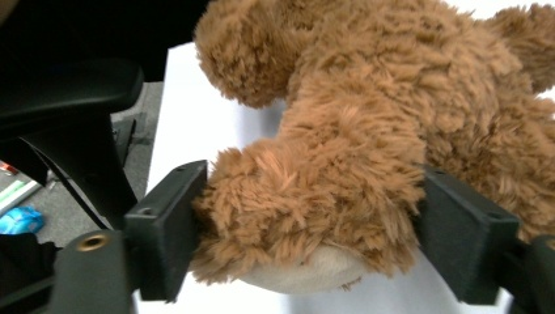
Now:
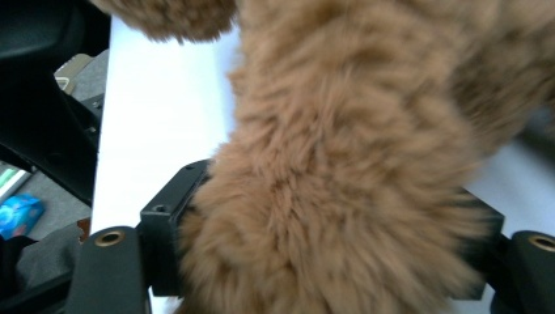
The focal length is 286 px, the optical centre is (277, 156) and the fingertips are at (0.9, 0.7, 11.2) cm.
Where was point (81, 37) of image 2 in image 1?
[143, 77]
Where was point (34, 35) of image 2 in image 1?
[112, 89]
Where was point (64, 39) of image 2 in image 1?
[132, 91]
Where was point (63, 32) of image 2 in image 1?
[132, 84]
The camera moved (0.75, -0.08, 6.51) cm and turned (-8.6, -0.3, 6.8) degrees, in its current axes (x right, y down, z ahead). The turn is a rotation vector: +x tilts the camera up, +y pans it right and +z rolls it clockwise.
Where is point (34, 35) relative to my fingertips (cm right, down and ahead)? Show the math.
Match in image 1: (112, 89)
Lens distortion: small
With the camera's turn undone = (112, 89) rotated by (8.6, 0.3, -6.8) degrees = (97, 63)
Disparity in x = 97 - 34 = 63 px
Pixels from centre = 97 - 277 = -180 px
Depth = (focal length * move right - pixels from centre * move ahead) / disparity = (286 * 0.75 - (-180) * 6.51) / 63 = (214.5 - (-1171.8)) / 63 = 1386.3 / 63 = 22.0 cm
Right of the camera ~ -18.9 cm
Down from the camera ~ -9.4 cm
From the fingertips = (right, down, depth) - fingertips = (-18.9, -9.4, 22.0) - (0.9, 0.7, 11.2) = (-19.8, -10.1, 10.8) cm
Would closing now pinch that exact spot? no
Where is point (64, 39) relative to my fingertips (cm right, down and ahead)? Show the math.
Match in image 1: (132, 91)
Lens distortion: small
With the camera's turn undone = (132, 91) rotated by (8.6, 0.3, -6.8) degrees = (118, 63)
Disparity in x = 118 - 64 = 54 px
Pixels from centre = 118 - 277 = -159 px
Depth = (focal length * move right - pixels from centre * move ahead) / disparity = (286 * 0.75 - (-159) * 6.51) / 54 = (214.5 - (-1035.09)) / 54 = 1249.59 / 54 = 23.1 cm
Right of the camera ~ -17.4 cm
Down from the camera ~ -9.6 cm
From the fingertips = (right, down, depth) - fingertips = (-17.4, -9.6, 23.1) - (0.9, 0.7, 11.2) = (-18.3, -10.3, 11.9) cm
Would closing now pinch that exact spot? no
